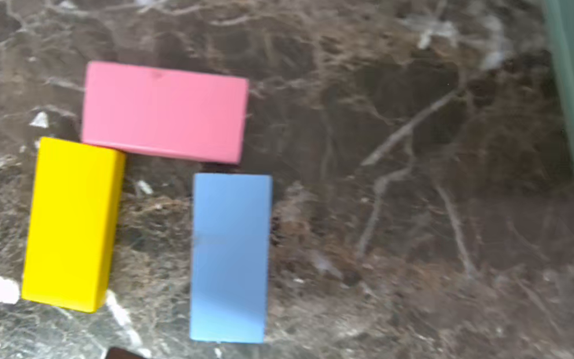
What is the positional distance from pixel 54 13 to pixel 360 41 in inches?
4.85

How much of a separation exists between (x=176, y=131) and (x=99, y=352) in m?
0.094

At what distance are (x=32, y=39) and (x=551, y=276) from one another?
229 millimetres

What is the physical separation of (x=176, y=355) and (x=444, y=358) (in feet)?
0.366

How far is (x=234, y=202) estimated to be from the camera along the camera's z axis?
0.473 ft

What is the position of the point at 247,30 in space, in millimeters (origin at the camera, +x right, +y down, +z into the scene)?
(-18, -54, 163)

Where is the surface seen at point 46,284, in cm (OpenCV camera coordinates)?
(-9.3, 3.7, 13.2)

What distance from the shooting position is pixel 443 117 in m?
0.174

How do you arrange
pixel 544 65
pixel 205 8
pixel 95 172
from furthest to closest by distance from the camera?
pixel 544 65 > pixel 205 8 > pixel 95 172

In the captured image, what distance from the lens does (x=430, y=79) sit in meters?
0.174

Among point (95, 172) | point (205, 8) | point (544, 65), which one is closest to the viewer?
point (95, 172)

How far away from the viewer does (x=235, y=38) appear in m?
0.162

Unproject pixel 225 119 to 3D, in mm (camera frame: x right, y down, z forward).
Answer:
(-24, -20, 145)

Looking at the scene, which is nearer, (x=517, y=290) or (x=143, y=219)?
(x=143, y=219)

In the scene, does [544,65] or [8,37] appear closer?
[8,37]

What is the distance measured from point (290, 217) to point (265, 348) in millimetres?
53

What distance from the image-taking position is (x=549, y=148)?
0.592ft

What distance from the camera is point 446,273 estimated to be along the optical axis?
6.79 inches

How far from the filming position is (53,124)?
14.9 cm

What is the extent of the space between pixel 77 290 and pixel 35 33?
0.329 feet

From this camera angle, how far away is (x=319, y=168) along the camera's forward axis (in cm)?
16.5

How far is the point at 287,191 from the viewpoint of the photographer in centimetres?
16.3

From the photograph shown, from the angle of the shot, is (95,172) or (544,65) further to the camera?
(544,65)
